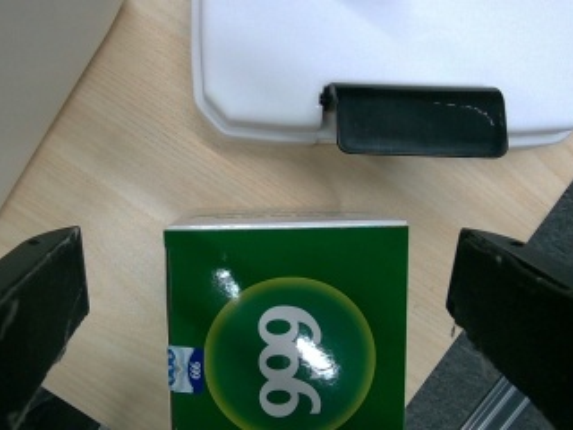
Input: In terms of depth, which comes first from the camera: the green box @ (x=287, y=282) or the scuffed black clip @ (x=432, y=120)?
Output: The green box, by the look of it.
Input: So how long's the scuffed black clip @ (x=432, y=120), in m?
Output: I'd guess 0.067 metres.
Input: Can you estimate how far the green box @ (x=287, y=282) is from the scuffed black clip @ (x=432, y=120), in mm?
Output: About 89 millimetres apart.
